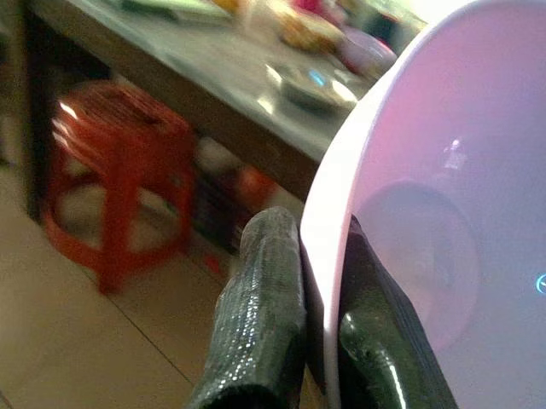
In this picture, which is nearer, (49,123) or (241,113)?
(241,113)

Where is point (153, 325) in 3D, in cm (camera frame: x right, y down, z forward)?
(-32.2, 33.7, 92.6)

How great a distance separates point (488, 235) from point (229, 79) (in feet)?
1.437

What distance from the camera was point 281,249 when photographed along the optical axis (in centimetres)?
6.9

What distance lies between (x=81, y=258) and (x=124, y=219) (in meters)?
0.182

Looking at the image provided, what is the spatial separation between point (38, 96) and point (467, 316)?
1000mm

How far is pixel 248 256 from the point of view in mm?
69

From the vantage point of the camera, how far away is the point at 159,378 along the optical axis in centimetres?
83.0

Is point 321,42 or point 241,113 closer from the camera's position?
point 241,113

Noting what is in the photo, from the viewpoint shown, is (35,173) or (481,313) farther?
(35,173)

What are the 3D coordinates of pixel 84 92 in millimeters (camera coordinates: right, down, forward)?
(-469, -269, 855)

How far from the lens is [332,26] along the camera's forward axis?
2.631 feet

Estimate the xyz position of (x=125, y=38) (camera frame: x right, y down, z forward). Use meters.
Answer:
(-0.219, -0.241, 0.511)

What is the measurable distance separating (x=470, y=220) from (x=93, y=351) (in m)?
0.930

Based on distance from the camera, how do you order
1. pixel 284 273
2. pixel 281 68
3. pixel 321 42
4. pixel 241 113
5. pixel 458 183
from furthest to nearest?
pixel 321 42 → pixel 281 68 → pixel 241 113 → pixel 458 183 → pixel 284 273

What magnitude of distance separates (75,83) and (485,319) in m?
1.014

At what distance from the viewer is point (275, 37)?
0.805m

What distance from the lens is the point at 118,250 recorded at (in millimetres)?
869

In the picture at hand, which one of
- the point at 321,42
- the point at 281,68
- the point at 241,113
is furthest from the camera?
the point at 321,42

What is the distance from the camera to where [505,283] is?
14.6 centimetres

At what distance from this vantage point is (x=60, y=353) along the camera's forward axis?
81.1 cm

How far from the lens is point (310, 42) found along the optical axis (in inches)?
31.05

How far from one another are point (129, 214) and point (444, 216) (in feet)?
2.651
